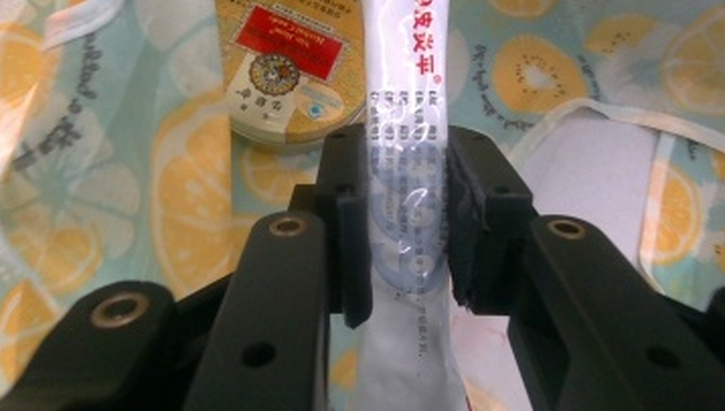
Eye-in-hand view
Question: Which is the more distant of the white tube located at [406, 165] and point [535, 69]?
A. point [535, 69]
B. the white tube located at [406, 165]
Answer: A

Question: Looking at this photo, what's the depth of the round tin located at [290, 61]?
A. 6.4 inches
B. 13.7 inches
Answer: A

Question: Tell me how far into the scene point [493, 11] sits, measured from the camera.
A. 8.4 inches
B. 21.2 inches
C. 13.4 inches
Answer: A

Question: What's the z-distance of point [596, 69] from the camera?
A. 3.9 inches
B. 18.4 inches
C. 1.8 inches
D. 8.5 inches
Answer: D

